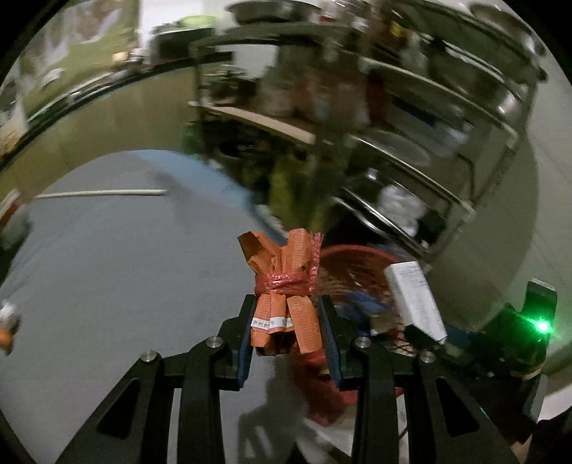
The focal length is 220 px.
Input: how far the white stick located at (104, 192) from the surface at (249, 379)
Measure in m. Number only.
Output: 0.41
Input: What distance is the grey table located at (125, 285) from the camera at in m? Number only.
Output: 0.21
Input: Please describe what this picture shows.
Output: A black two-fingered gripper holds a crinkled orange-brown item in front of a grey surface, with a red container beside it and metal shelves of kitchenware in the background.
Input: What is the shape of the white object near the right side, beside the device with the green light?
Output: It is a rectangular box shape.
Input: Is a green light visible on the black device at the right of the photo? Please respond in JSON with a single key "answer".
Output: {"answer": "yes"}
